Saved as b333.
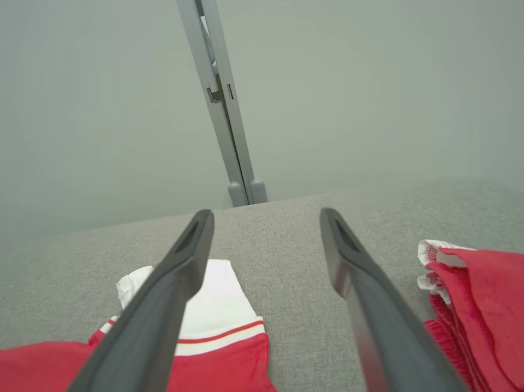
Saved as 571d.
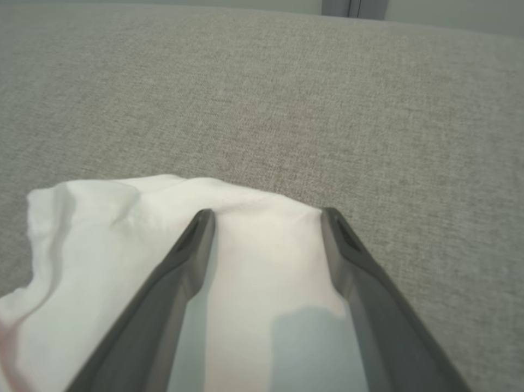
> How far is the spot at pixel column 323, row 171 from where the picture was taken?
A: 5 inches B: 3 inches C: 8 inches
A: 5 inches
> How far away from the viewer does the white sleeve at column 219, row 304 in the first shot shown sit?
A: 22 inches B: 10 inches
B: 10 inches
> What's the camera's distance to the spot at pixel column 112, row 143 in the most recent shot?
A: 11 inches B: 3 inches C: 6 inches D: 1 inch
C: 6 inches
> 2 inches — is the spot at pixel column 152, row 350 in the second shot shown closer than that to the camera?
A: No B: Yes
A: No
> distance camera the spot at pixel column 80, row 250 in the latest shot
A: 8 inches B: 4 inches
B: 4 inches
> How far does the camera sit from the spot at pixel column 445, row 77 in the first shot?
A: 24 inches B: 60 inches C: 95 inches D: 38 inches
A: 24 inches
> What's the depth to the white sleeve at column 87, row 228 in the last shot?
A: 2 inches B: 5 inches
B: 5 inches
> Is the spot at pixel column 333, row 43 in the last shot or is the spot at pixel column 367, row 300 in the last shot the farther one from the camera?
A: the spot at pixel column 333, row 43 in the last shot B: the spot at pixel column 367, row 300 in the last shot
A: the spot at pixel column 333, row 43 in the last shot
